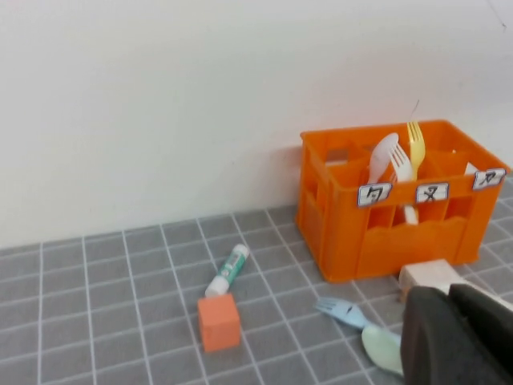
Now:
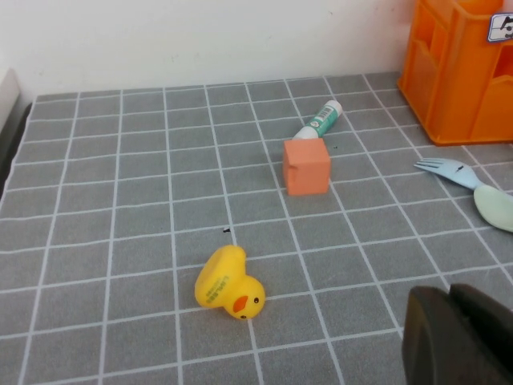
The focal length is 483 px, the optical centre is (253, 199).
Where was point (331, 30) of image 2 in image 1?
[234, 177]
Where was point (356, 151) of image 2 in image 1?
[263, 294]
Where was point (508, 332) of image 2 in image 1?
on the gripper
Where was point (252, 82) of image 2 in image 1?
[167, 223]
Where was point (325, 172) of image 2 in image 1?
[235, 328]
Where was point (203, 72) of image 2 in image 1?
[120, 220]
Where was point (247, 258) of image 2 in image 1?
out of view
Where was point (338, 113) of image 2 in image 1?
[245, 256]
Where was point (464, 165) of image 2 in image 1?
[353, 305]
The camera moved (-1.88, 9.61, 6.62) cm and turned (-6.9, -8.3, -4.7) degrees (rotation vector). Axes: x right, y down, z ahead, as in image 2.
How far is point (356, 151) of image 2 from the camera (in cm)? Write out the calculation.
Same point in image 1: (263, 294)
Lens distortion: small
Corrected for the turn = (263, 294) rotated by (6.9, 8.3, 4.7) degrees = (327, 239)
Shift in y = 239 − 151 = 88 px
Pixels from centre = 239 − 199 = 40 px
Depth = (focal length × move down − pixels from centre × move ahead) ÷ shift = (483 × 9.61 − 40 × 6.62) ÷ 88 = (4641.63 − 264.8) ÷ 88 = 4376.83 ÷ 88 = 49.7 cm
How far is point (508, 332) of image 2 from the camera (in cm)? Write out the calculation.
Same point in image 1: it moves with the camera, so can't triangulate
Estimated depth ≈ 8.8 cm
